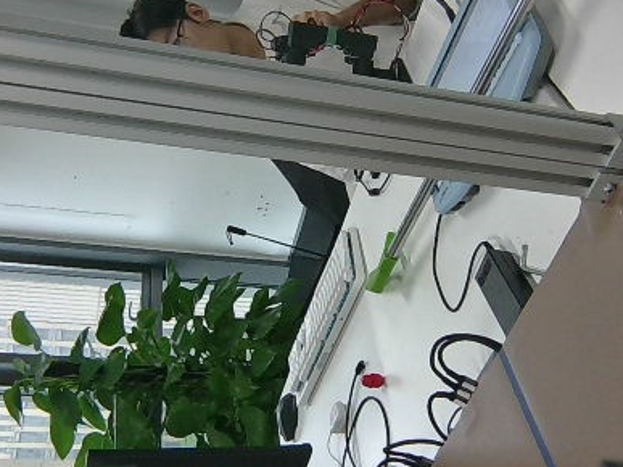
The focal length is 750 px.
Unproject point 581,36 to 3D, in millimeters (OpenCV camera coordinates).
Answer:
(283, -206, 779)

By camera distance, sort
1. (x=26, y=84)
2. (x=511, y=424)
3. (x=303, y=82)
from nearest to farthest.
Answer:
1. (x=26, y=84)
2. (x=303, y=82)
3. (x=511, y=424)

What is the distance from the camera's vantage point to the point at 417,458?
0.953 meters

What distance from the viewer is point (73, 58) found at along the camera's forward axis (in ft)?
1.484

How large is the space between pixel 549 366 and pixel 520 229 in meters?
0.239

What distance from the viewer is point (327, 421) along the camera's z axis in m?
1.468

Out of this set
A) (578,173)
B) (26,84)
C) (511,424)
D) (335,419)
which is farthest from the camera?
(335,419)

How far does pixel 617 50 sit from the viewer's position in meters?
0.722

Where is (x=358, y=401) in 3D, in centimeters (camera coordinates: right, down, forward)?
(8.1, 29.2, 131.2)

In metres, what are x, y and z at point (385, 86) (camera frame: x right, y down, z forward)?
(0.051, -0.101, 0.510)

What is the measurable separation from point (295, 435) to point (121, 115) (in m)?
1.304

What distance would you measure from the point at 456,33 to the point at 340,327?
0.632 m

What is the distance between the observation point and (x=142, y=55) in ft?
1.517

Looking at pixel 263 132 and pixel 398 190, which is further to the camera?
pixel 398 190

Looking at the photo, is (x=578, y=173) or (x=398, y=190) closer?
(x=578, y=173)

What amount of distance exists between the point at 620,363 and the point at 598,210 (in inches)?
4.80

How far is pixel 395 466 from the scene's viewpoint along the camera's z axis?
980 mm

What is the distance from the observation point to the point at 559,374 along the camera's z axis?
64.1 centimetres

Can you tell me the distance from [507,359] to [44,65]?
1.621ft

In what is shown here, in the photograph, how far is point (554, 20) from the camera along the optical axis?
32.73 inches

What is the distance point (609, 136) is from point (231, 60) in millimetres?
281

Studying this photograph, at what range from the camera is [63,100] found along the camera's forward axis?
0.465 metres

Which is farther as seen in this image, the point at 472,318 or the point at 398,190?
the point at 398,190
